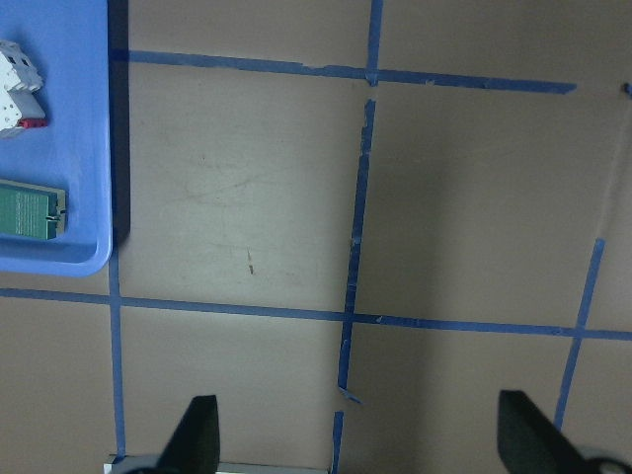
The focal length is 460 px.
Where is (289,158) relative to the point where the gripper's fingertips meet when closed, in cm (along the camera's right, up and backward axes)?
(-4.0, 13.1, -26.6)

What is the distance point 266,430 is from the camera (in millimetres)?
502

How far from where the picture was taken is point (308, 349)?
1.563 feet

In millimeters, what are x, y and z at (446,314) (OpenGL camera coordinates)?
(129, -80, -466)

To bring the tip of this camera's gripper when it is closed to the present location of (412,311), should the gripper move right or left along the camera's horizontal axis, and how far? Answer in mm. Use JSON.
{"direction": "right", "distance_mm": 82}

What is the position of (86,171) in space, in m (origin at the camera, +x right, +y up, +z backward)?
(-0.218, 0.060, -0.424)

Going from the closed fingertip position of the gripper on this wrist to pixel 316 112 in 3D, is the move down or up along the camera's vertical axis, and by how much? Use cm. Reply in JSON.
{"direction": "up", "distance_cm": 17.1}

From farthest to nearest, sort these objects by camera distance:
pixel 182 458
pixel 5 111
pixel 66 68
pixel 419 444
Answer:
1. pixel 419 444
2. pixel 66 68
3. pixel 5 111
4. pixel 182 458

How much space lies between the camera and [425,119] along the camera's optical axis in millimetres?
417

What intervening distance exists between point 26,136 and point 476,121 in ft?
1.352

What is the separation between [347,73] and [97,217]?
26.1 cm

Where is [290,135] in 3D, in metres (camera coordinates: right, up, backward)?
(-0.027, 0.093, -0.421)

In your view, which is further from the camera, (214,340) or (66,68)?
(214,340)

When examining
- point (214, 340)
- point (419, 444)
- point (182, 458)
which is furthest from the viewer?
point (419, 444)

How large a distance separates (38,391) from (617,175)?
24.78 inches

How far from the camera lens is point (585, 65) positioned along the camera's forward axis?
0.404 m

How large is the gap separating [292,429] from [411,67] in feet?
1.280

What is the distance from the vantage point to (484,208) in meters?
0.438

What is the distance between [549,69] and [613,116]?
0.075m

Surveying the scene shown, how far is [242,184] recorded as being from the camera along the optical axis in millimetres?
432

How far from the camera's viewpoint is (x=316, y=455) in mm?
510

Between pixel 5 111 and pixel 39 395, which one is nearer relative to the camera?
pixel 5 111

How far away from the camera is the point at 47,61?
0.401 m

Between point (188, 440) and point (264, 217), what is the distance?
33.1cm

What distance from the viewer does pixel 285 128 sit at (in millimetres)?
419

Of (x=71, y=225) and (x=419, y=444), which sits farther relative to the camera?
(x=419, y=444)

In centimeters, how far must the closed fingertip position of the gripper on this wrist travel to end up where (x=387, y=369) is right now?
33.8
